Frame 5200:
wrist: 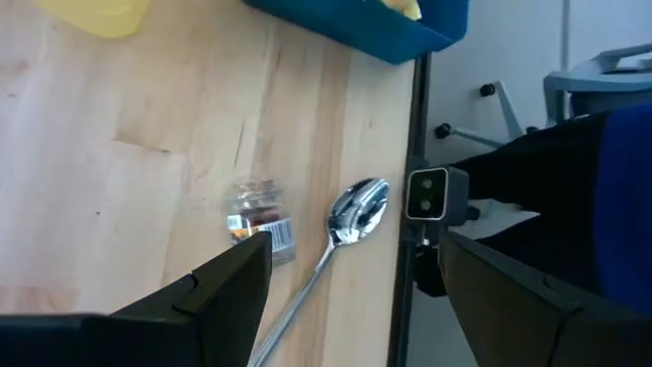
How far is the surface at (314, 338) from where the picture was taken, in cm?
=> 25.5 centimetres
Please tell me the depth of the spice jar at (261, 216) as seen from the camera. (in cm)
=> 20.9 centimetres
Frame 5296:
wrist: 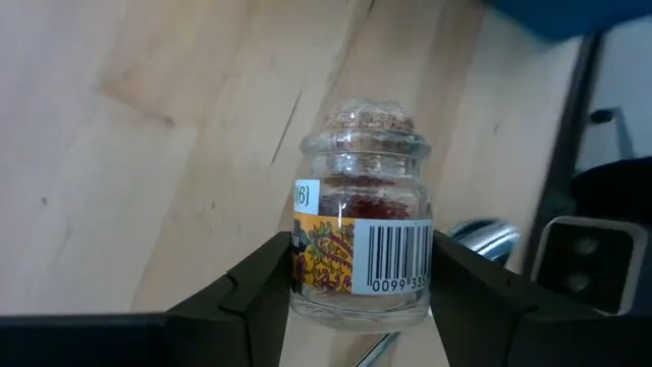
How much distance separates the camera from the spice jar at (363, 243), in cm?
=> 7.9 centimetres
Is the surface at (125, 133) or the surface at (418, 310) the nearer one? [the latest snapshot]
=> The surface at (418, 310)
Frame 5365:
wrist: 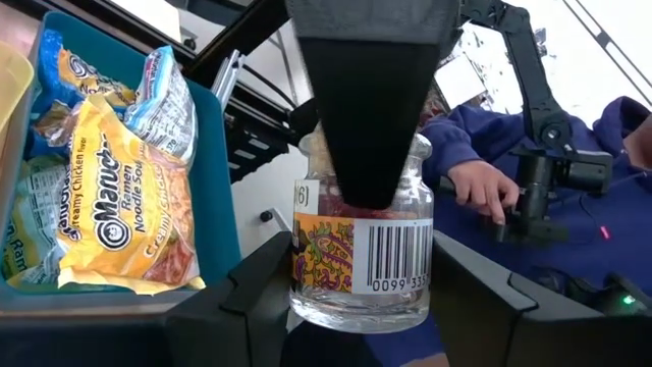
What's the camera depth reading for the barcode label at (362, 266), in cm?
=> 7.8 centimetres
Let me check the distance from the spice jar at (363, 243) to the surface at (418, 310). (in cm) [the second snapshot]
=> 2.3 centimetres
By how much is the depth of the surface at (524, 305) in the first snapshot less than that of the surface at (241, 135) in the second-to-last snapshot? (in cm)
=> 7.7 centimetres
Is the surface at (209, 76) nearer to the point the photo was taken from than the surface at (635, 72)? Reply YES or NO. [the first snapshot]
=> YES
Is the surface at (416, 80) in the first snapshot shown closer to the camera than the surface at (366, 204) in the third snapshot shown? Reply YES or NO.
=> NO
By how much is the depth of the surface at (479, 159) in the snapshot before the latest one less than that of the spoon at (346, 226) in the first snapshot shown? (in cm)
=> 8.4 centimetres
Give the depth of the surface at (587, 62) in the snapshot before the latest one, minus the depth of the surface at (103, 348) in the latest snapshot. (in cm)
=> 16.4 centimetres
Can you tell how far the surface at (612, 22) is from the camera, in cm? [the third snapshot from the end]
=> 217.1 centimetres
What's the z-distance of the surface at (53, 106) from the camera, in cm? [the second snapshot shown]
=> 12.6 centimetres
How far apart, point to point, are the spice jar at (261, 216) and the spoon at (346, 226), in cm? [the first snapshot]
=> 7.9 centimetres
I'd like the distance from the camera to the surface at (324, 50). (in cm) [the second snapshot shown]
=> 15.6 centimetres
